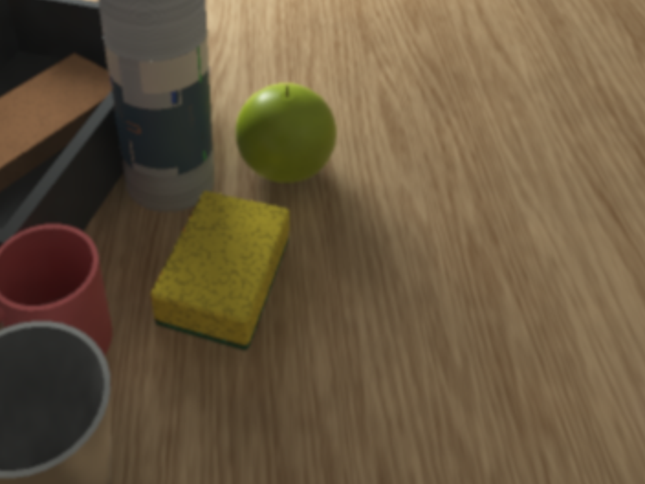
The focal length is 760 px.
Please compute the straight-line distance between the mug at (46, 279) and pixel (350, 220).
approximately 241 mm
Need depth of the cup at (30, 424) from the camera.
approximately 444 mm
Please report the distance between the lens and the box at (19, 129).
approximately 629 mm
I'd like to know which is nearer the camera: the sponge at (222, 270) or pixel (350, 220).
the sponge at (222, 270)
